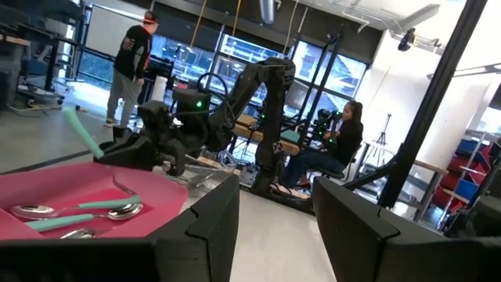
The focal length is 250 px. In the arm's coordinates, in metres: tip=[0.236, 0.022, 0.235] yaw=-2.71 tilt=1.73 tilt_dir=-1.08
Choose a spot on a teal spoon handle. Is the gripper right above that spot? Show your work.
Teal spoon handle: pixel (42, 225)
Spot straight below the gripper: below the picture
Error right in the picture ≈ -0.244 m
Error up in the picture ≈ 0.221 m
Picture right, in the arm's axes = (cos(yaw), sin(yaw)) = (cos(-2.71), sin(-2.71)) = (-0.908, -0.418)
Picture up, in the arm's axes = (-sin(yaw), cos(yaw)) = (0.418, -0.908)
Move = error right · picture right + error up · picture up = -0.244 · (-0.908, -0.418) + 0.221 · (0.418, -0.908) = (0.314, -0.099) m
Target = tip + move = (0.236, 0.022) + (0.314, -0.099) = (0.550, -0.077) m
Length of the move = √(0.314² + (-0.099)²) = 0.329 m
Lined up (within 0.02 m)? 0.329 ≥ 0.02, so no
